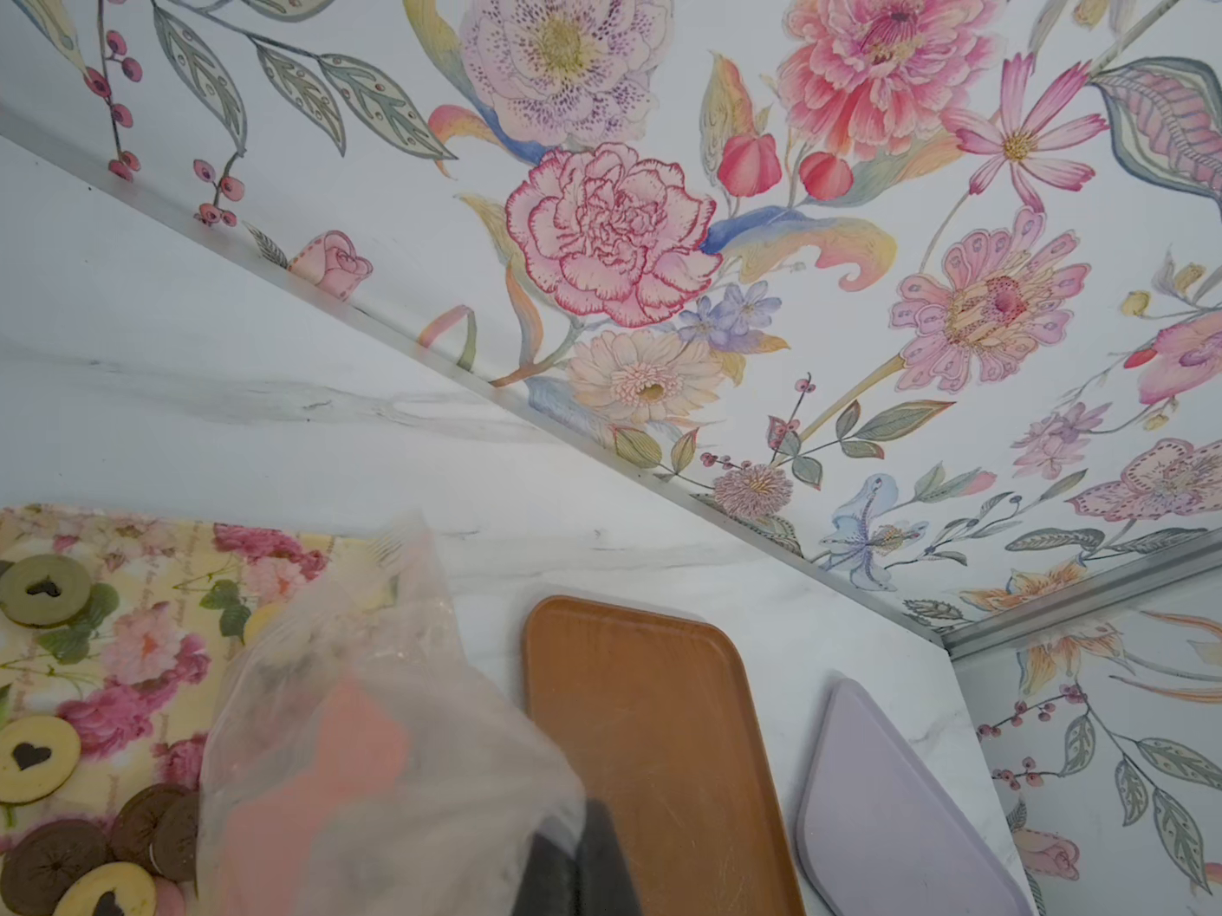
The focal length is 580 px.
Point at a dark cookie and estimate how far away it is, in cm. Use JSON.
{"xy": [59, 854], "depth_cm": 21.8}
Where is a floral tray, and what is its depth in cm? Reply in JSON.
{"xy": [191, 582], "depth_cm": 29.4}
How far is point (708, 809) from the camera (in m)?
0.418
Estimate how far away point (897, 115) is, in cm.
36.4
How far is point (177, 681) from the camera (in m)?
0.271
